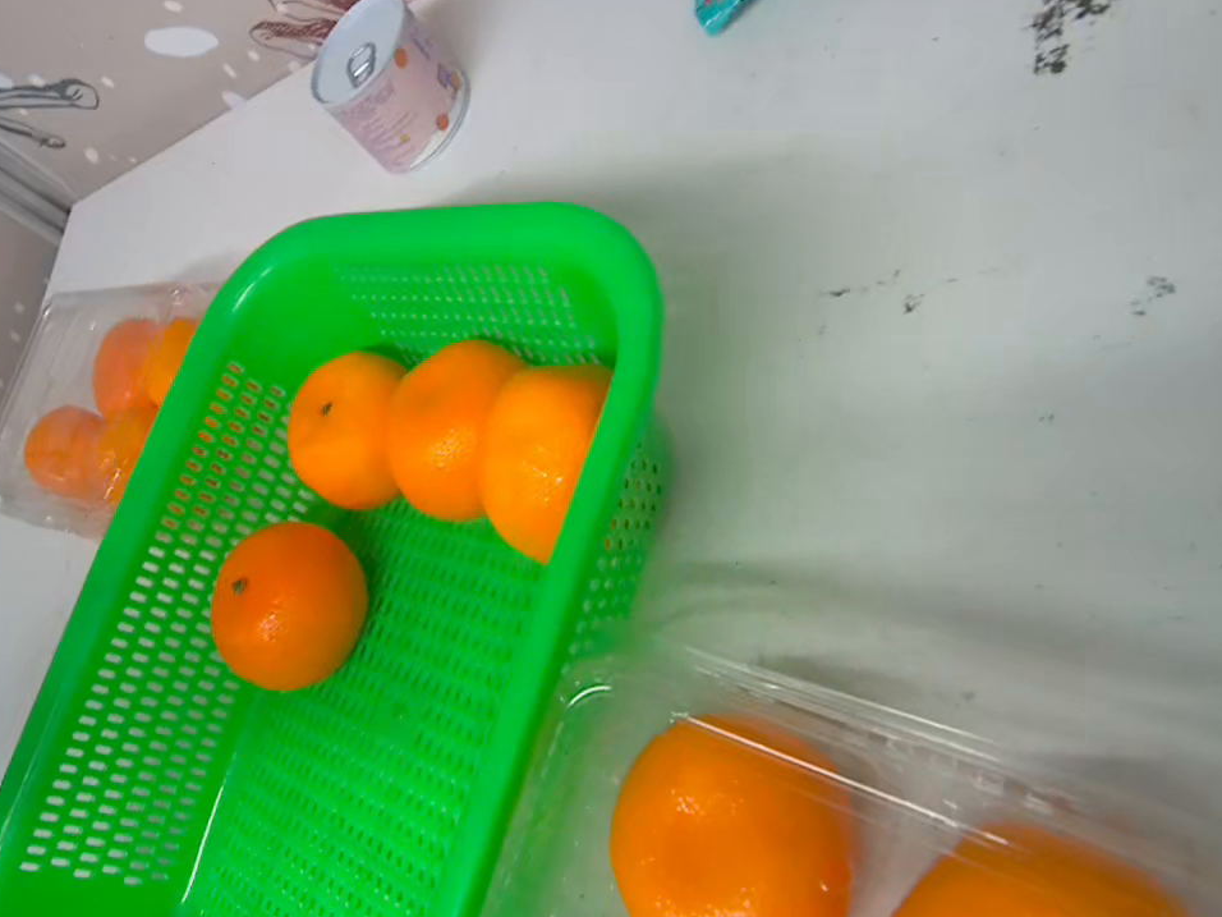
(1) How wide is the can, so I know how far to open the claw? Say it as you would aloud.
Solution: Nine centimetres.
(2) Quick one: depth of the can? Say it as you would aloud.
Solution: Fifty centimetres.
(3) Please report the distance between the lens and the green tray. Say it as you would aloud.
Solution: Forty-four centimetres.
